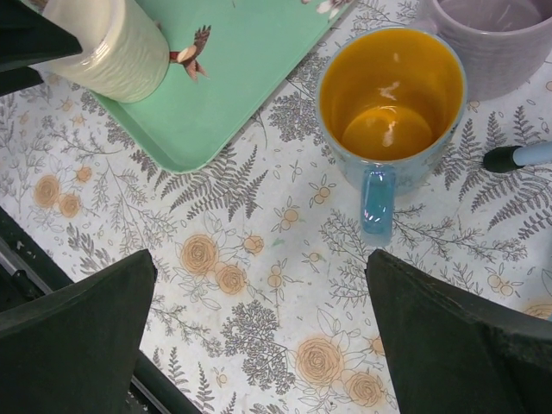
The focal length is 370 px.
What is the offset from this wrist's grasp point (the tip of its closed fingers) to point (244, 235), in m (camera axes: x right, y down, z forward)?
(-0.023, 0.007, 0.203)

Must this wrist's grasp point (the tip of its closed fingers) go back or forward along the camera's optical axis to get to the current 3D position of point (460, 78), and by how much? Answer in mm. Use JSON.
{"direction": "forward", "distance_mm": 60}

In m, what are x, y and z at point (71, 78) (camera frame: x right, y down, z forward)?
(-0.192, -0.121, 0.340)

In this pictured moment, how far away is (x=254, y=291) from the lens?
0.34m

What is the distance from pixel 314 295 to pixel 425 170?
142 mm

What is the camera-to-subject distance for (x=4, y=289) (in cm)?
41.4

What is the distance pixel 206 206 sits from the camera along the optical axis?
36.7 cm

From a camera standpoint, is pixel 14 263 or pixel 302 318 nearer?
pixel 302 318

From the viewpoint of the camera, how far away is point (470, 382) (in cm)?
7.6

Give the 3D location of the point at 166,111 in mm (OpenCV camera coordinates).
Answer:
(-116, -101, 393)

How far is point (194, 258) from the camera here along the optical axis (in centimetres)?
36.3

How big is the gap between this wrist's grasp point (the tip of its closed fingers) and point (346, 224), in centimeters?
19.1

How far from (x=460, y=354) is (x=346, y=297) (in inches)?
9.61

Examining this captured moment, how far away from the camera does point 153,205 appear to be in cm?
38.4

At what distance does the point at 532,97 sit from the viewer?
0.30 meters

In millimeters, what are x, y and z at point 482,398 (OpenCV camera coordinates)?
(39, 37, 72)

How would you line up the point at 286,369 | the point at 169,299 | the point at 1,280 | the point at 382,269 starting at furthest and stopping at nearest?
the point at 1,280
the point at 169,299
the point at 286,369
the point at 382,269

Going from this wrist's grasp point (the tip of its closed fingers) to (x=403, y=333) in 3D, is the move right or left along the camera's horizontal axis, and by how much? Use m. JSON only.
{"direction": "right", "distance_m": 0.044}

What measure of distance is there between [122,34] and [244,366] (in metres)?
0.32

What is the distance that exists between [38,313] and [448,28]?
275mm

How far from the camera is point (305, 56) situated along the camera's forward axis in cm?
36.1

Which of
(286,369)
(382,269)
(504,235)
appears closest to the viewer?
(382,269)

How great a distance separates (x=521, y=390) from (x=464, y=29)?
24.2cm

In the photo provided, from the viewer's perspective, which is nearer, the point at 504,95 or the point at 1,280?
the point at 504,95

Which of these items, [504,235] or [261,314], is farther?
[261,314]

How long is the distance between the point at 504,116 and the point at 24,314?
0.34m

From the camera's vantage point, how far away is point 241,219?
35.5 cm
